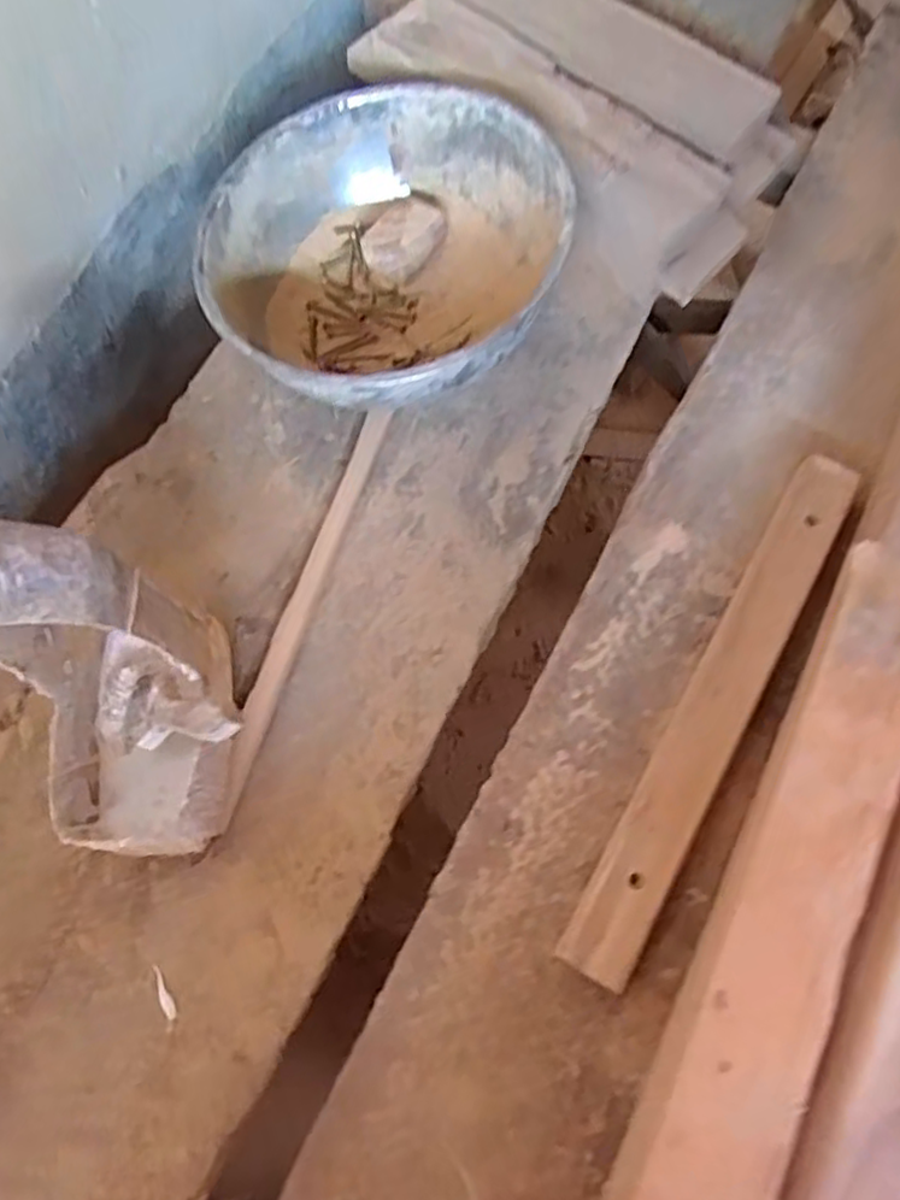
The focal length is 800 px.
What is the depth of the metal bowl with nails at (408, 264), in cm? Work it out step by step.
Edge pixels: (196, 238), (572, 238)
Actual size ≈ 28.3 cm
Apparent size = 572 - 196 = 376 px
Depth = focal length * actual size / apparent size = 800 * 28.3 / 376 = 60.2 cm
